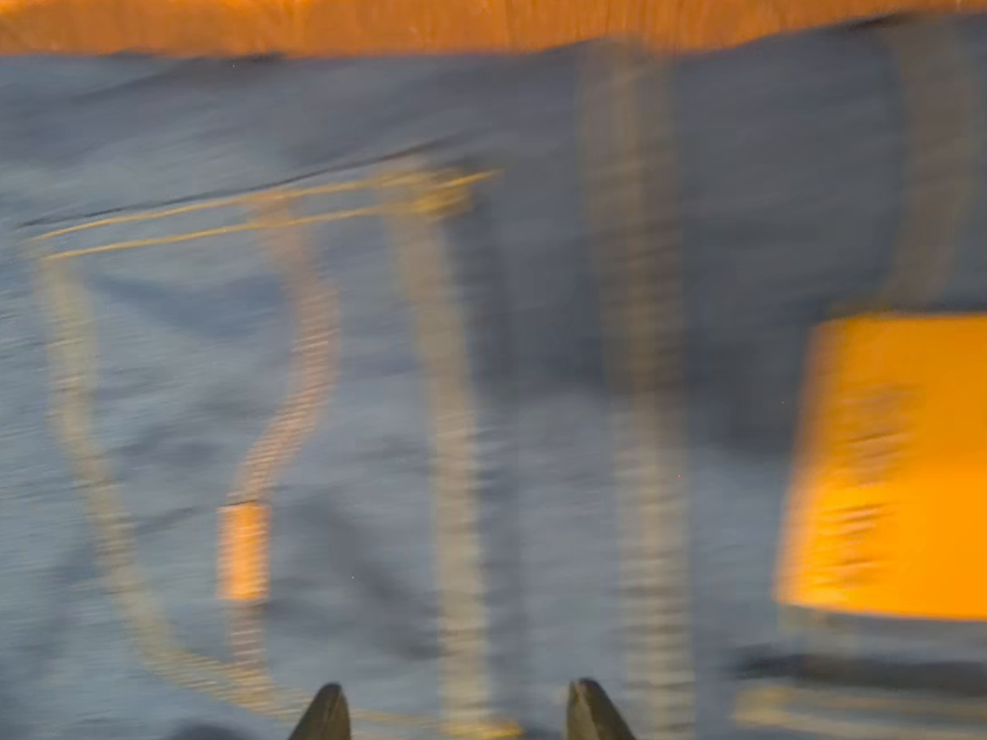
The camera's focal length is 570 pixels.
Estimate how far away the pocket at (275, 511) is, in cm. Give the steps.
True size ≈ 16.0 cm
Endpoints: (258, 188), (286, 718)
Size in pixels = √((286 − 258)² + (718 − 188)²) = 531 px
Depth = focal length × true size ÷ size in pixels = 570 × 16.0 ÷ 531 = 17.2 cm
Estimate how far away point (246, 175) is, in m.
0.166
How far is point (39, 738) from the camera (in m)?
0.236
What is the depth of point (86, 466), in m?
0.192
